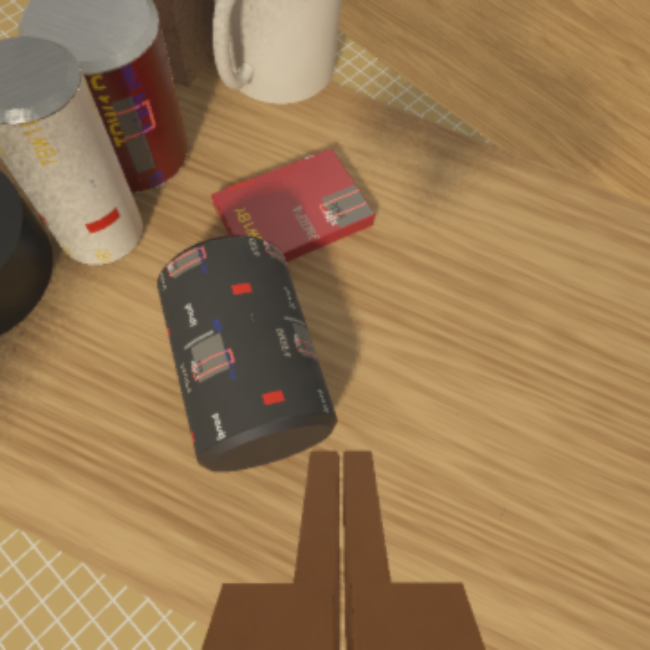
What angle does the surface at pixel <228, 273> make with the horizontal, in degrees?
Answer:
3
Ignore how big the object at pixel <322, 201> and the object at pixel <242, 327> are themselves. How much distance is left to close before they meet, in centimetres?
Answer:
0.9
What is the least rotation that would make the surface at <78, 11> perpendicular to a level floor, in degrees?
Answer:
90
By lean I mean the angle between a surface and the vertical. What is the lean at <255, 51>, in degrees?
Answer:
1
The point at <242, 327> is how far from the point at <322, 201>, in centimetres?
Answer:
14.0
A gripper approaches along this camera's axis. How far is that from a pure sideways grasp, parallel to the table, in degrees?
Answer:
66
